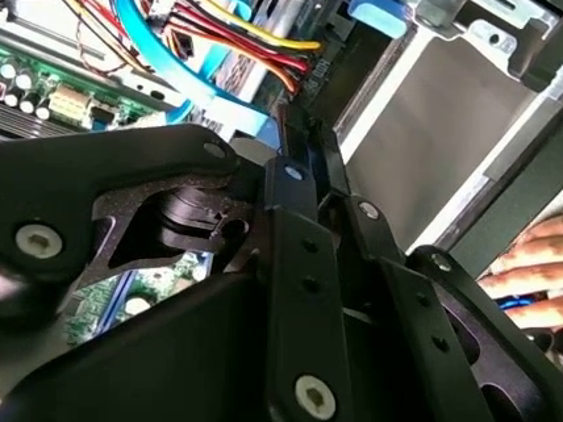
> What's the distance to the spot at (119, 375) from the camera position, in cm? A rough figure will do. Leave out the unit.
7
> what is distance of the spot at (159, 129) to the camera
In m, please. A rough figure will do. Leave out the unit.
0.11
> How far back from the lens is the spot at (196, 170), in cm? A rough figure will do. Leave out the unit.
10
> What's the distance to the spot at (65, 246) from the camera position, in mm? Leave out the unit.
71
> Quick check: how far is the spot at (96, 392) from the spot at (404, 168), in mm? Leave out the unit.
214
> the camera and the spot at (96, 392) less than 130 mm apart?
yes
